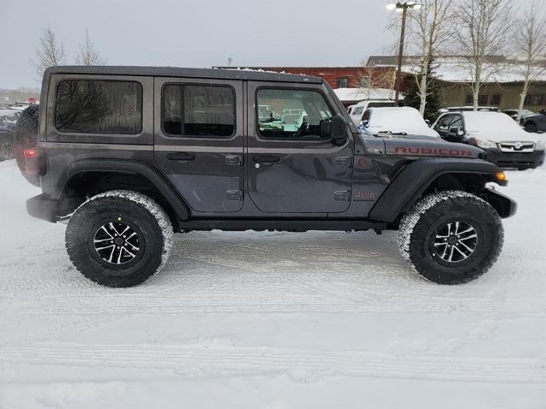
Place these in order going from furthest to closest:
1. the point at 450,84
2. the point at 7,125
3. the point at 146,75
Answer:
the point at 450,84 → the point at 7,125 → the point at 146,75

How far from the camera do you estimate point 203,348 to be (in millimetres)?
2509

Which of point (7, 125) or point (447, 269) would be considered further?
point (7, 125)

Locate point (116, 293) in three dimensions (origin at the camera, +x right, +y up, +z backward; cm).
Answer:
(-132, -76, -328)

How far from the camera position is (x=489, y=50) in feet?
61.4

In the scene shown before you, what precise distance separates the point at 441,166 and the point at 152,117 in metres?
2.54

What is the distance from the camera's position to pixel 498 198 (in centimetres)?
376

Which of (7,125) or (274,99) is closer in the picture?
(274,99)

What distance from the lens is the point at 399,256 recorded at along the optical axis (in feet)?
13.7

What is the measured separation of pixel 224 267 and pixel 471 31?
19369 mm

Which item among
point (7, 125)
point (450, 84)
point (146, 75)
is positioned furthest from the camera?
point (450, 84)

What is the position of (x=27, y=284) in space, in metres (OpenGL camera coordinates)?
(-2.17, -0.71, -3.43)

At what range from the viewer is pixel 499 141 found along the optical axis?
369 inches

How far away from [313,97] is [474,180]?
69.2 inches

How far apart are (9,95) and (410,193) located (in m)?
31.6

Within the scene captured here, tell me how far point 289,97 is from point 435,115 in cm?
2472

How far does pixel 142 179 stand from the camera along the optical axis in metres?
3.47

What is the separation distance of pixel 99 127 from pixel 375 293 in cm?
274

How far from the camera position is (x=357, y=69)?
144 feet

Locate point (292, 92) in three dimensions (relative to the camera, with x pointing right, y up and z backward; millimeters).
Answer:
(175, 991, -3442)

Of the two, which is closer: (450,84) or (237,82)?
(237,82)

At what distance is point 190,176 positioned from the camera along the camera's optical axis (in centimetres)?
339

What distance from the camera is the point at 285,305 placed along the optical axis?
308 cm
